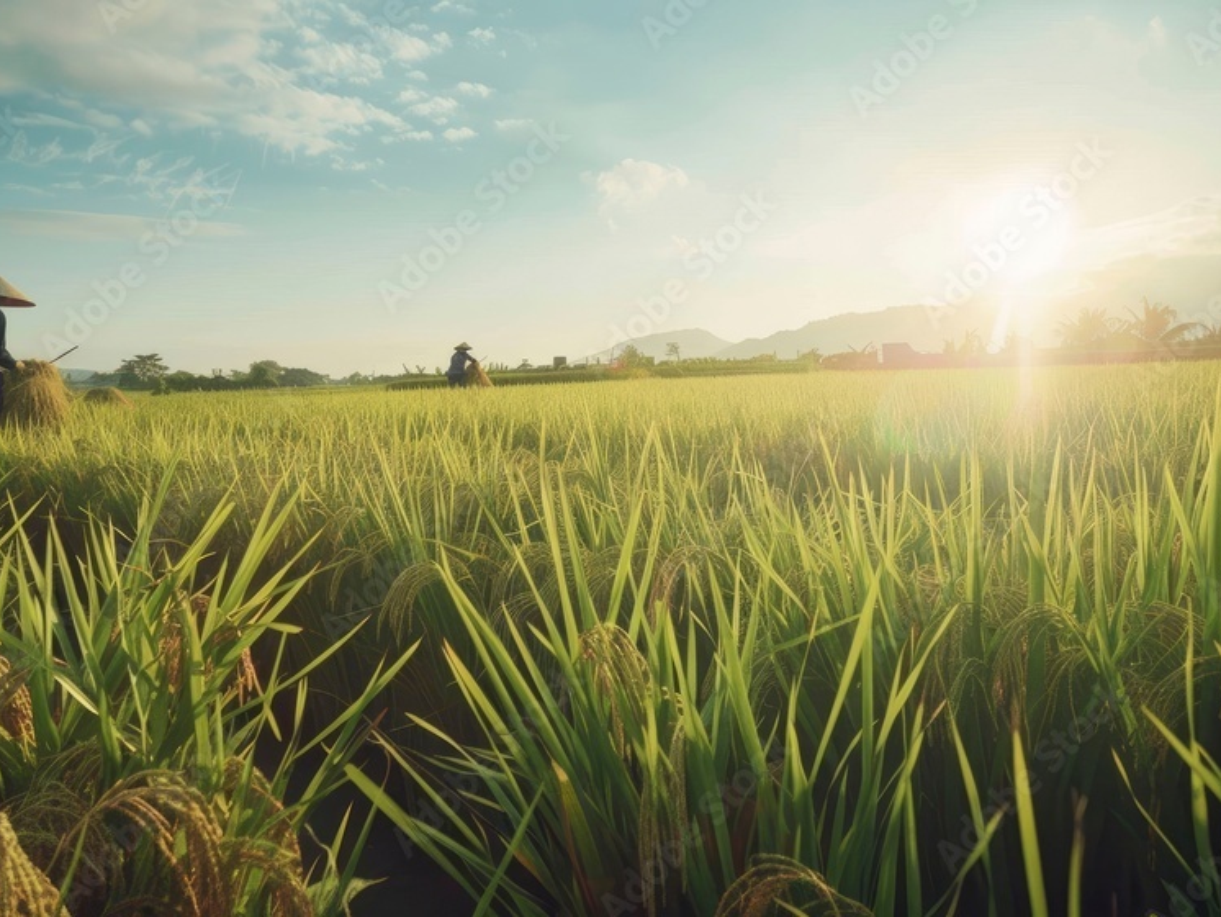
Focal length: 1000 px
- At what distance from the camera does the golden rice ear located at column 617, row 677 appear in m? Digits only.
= 1.39
